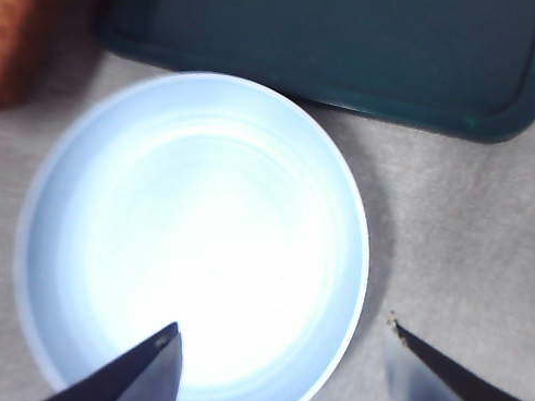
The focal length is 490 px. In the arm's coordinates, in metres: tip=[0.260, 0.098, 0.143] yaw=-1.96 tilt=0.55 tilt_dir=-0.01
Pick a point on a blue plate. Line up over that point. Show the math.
Blue plate: pixel (193, 254)
Going straight down, the gripper lands at: (334, 323)
Error right in the image ~ -0.081 m
Error up in the image ~ 0.038 m
Image right, in the arm's axes = (cos(yaw), sin(yaw)) = (cos(-1.96), sin(-1.96)) = (-0.379, -0.925)
Image up, in the arm's axes = (-sin(yaw), cos(yaw)) = (0.925, -0.379)
Move = error right * image right + error up * image up = -0.081 * (-0.379, -0.925) + 0.038 * (0.925, -0.379) = (0.066, 0.061) m
New position = tip + move = (0.260, 0.098) + (0.066, 0.061) = (0.326, 0.159) m
Distance to move = sqrt(0.066**2 + 0.061**2) = 0.090 m
Already lined up (within 0.02 m)? 0.090 >= 0.02, so no
